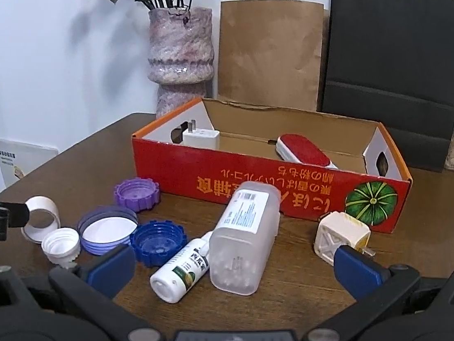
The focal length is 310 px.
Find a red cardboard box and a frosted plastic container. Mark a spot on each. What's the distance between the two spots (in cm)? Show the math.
Red cardboard box: at (361, 148), depth ≈ 50.3 cm
Frosted plastic container: at (242, 238), depth ≈ 21.5 cm
Offset across the image ≈ 23.4 cm
Depth offset = 50.3 - 21.5 = 28.8 cm
Straight-line distance = √(offset across the image² + depth offset²) = √(23.4² + 28.8²) = 37.1 cm
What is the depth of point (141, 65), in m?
0.679
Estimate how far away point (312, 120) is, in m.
0.508
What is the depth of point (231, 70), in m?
0.577
